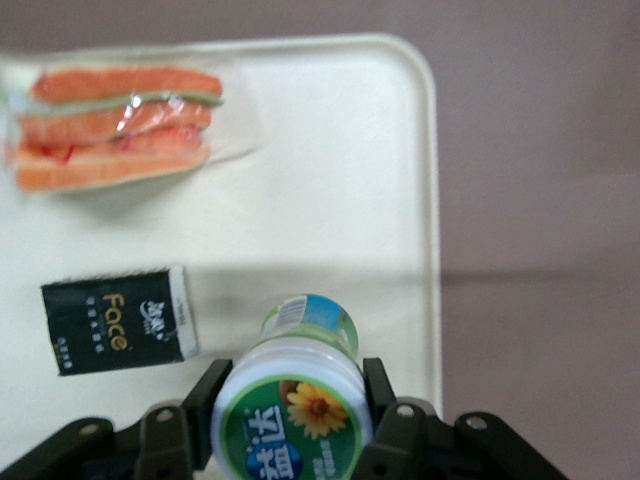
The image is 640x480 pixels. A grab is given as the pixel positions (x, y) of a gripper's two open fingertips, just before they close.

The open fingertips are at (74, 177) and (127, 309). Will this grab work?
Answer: No

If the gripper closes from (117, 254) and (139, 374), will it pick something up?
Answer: Yes

